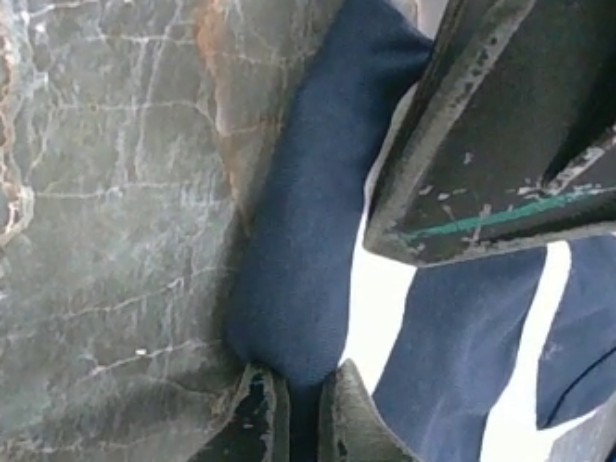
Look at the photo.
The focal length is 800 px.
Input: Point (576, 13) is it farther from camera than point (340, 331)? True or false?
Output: False.
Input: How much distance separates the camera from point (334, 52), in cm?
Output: Roughly 14.2 centimetres.
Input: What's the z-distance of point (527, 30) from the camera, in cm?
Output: Roughly 9.8 centimetres.
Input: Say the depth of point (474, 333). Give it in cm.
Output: Roughly 18.2 centimetres.
